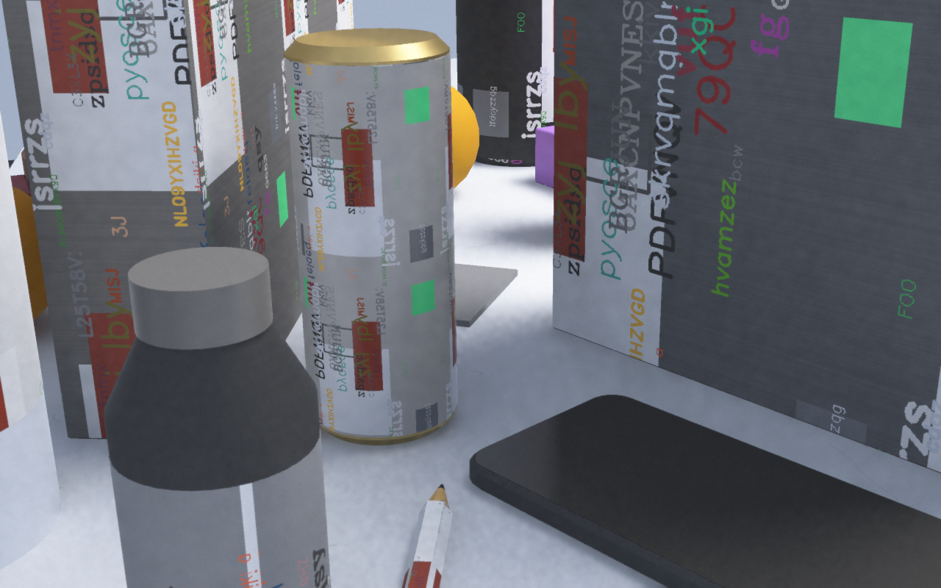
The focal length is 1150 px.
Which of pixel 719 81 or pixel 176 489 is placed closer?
pixel 176 489

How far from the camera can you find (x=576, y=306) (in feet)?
1.561

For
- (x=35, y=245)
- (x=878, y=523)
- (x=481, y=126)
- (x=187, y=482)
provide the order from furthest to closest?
(x=481, y=126) → (x=35, y=245) → (x=878, y=523) → (x=187, y=482)

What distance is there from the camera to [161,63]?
0.352 metres

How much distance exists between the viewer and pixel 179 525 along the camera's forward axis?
0.808ft

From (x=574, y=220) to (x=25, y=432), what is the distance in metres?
0.228

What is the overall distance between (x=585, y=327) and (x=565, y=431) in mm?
99

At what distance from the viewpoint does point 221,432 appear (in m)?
0.241

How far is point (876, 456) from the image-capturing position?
0.379 metres

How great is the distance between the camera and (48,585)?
0.318 meters

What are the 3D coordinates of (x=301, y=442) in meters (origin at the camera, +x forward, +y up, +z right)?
(0.254, -0.033, -0.037)

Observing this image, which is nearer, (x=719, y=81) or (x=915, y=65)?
(x=915, y=65)

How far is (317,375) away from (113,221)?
83 mm

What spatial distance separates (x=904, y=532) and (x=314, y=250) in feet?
0.643

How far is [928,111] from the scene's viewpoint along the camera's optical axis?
1.120 ft

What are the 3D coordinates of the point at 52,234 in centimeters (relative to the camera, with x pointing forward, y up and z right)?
(37.4, 1.9, -13.6)

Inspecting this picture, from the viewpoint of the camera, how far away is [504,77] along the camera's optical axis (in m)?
0.736

